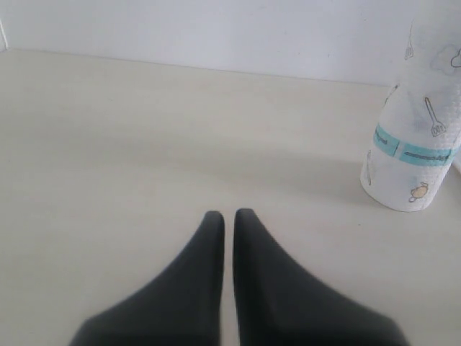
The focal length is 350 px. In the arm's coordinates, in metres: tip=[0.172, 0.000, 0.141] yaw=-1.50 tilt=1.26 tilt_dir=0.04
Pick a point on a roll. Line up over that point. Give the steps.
Roll: at (414, 159)
Spot straight below the gripper: below the image
Offset right in the image: about 0.192 m
Offset up in the image: about 0.200 m
Image right, in the arm's axes = (cos(yaw), sin(yaw)) = (cos(-1.50), sin(-1.50)) = (0.071, -0.997)
Image up, in the arm's axes = (-sin(yaw), cos(yaw)) = (0.997, 0.071)
Move = offset right * image right + offset up * image up = 0.192 * (0.071, -0.997) + 0.200 * (0.997, 0.071) = (0.213, -0.177) m
Target = tip + move = (0.172, 0.000) + (0.213, -0.177) = (0.385, -0.177) m
Distance to move = sqrt(0.213^2 + (-0.177)^2) = 0.277 m
Lined up before the move (within 0.02 m)? 0.277 >= 0.02, so no
